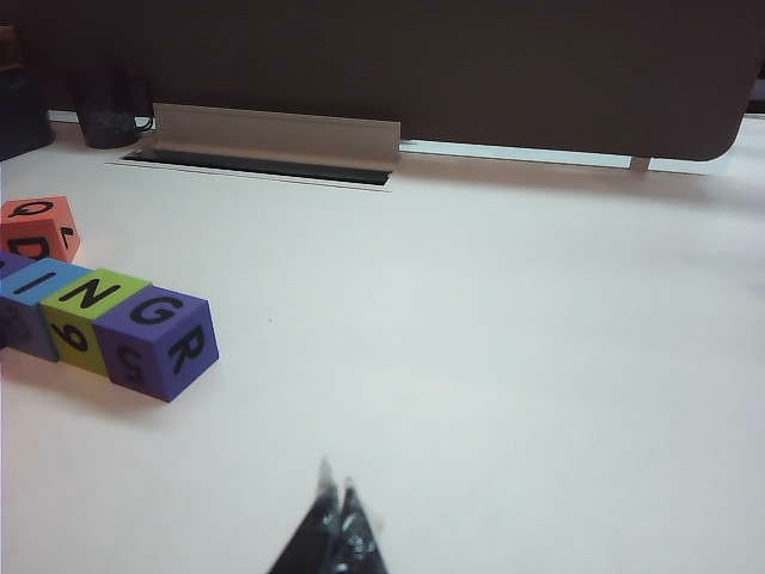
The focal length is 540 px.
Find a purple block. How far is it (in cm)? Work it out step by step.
Position in the image: (155, 337)
Opposite edges: (109, 374), (210, 310)
Size in the image = sqrt((210 - 109)^2 + (374 - 310)^2) = 120 px
Actual size: about 7.7 cm
Depth = focal length * actual size / size in the image = 540 * 7.7 / 120 = 34.6 cm
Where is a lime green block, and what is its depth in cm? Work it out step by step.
Position in the image: (75, 305)
Opposite edges: (63, 360), (107, 269)
Size in the image = sqrt((107 - 63)^2 + (360 - 269)^2) = 101 px
Actual size: about 6.9 cm
Depth = focal length * actual size / size in the image = 540 * 6.9 / 101 = 36.9 cm
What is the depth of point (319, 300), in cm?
45.1
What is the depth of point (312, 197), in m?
0.64
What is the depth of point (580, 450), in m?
0.32
